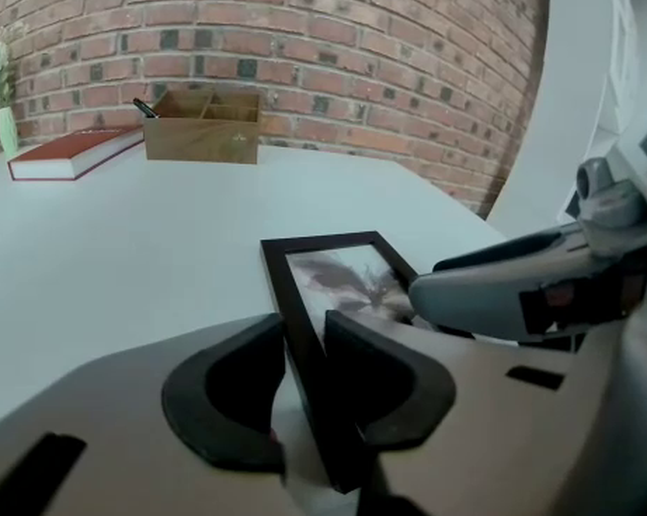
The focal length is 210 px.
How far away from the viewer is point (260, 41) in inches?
10.81

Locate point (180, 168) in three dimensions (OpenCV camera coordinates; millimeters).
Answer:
(-211, -125, 251)

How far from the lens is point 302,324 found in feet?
0.395

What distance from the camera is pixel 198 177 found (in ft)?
0.790

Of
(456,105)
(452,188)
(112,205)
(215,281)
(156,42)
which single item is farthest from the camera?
(452,188)

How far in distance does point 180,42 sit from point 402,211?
0.536 meters

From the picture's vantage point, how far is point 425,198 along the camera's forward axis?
352mm

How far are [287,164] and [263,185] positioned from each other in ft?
0.366

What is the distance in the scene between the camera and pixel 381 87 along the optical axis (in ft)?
1.312

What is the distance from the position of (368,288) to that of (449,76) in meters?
0.655

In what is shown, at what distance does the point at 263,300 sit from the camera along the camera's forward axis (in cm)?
13.3

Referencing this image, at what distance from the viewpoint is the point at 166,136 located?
239 mm

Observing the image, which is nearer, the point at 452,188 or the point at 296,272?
the point at 296,272

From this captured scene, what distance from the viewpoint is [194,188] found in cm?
21.7

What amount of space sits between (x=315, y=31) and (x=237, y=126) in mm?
293

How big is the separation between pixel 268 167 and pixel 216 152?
8.9 centimetres

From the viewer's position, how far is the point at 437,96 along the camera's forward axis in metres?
0.441

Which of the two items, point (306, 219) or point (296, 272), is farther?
point (306, 219)

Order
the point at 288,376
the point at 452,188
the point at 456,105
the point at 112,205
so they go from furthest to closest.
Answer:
the point at 452,188 → the point at 456,105 → the point at 112,205 → the point at 288,376

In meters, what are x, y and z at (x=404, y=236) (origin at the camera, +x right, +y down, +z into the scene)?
(0.092, -0.023, 0.233)

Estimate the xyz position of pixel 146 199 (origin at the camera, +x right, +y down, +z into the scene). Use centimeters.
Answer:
(-19.2, -5.6, 17.9)

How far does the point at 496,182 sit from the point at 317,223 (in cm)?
94.3

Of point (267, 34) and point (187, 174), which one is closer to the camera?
point (187, 174)
